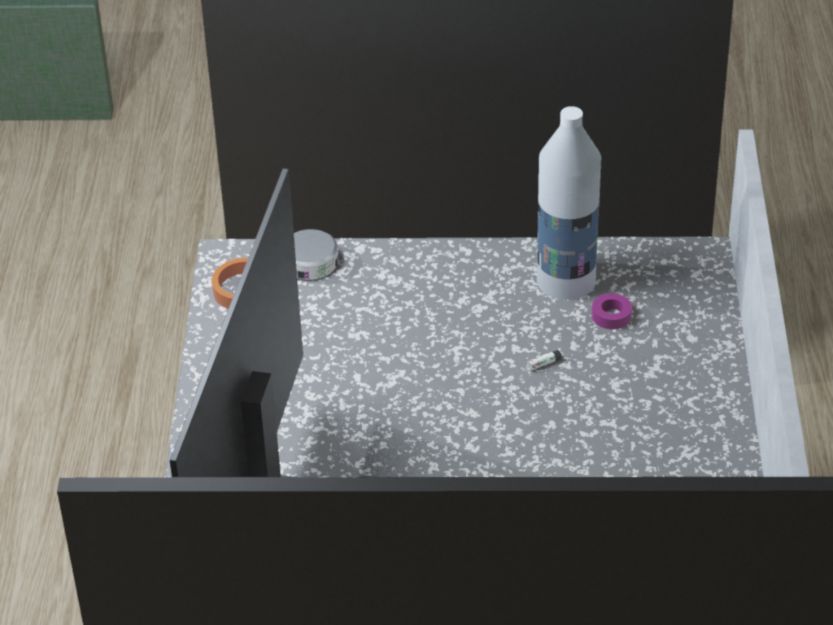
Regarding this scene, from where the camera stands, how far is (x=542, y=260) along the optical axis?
3140 mm

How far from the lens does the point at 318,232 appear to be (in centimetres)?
324.0

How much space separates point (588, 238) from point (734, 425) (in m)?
0.354

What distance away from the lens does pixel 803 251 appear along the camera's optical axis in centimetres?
427.2

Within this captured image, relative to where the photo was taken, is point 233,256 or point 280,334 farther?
point 233,256

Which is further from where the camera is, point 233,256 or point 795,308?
point 795,308

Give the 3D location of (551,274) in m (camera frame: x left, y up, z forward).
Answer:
(-0.199, 0.056, 3.142)

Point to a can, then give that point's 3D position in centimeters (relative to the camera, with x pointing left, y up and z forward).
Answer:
(315,254), at (15.2, 8.7, 320.1)

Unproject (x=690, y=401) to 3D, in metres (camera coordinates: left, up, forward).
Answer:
(-0.386, -0.125, 2.998)

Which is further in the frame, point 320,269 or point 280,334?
point 320,269

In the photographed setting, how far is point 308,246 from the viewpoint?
10.547 ft

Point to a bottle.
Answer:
[568,210]

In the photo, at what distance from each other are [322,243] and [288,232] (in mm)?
442

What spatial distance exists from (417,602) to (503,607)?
3.69 inches

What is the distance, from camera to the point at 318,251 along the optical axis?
320.7cm

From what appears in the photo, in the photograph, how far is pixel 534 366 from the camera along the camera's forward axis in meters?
3.045

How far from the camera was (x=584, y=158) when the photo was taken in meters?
3.008

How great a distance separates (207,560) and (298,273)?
3.175 feet

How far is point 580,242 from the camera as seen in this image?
309.5cm
